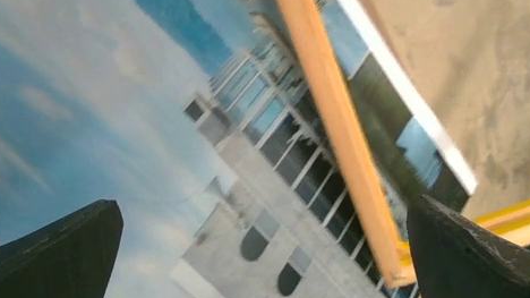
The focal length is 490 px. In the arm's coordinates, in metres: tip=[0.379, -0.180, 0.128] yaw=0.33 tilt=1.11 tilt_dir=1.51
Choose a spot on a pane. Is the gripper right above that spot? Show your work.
Pane: pixel (259, 124)
Where the gripper would land: (132, 202)
Gap right in the picture ≈ 0.074 m
Gap up in the picture ≈ 0.046 m
Picture right, in the arm's axes = (cos(yaw), sin(yaw)) = (cos(0.33), sin(0.33)) = (0.946, 0.324)
Picture up, in the arm's axes = (-sin(yaw), cos(yaw)) = (-0.324, 0.946)
Move = gap right × picture right + gap up × picture up = 0.074 × (0.946, 0.324) + 0.046 × (-0.324, 0.946) = (0.055, 0.067) m
Target = tip + move = (0.379, -0.180) + (0.055, 0.067) = (0.434, -0.113) m
Length of the move = √(0.055² + 0.067²) = 0.087 m
Lined up (within 0.02 m)? 0.087 ≥ 0.02, so no
